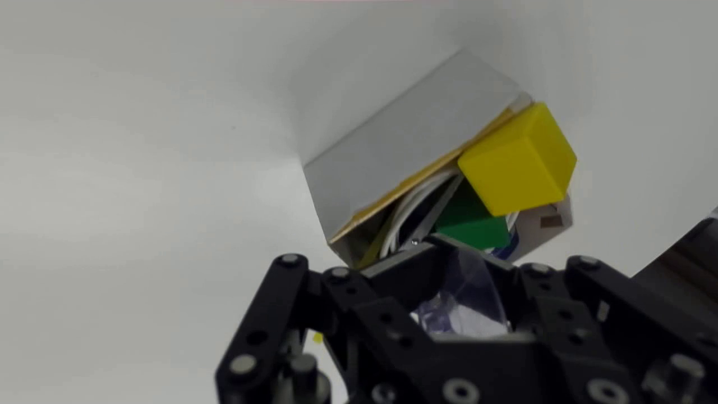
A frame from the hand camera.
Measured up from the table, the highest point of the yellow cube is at 15.3 centimetres.
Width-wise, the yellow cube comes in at 6.6 centimetres.
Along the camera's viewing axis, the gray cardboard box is 30.0 centimetres out.
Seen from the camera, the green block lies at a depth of 29.6 centimetres.
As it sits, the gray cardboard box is 9.6 centimetres tall.
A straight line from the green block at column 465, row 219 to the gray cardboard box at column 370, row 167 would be 8.4 centimetres long.
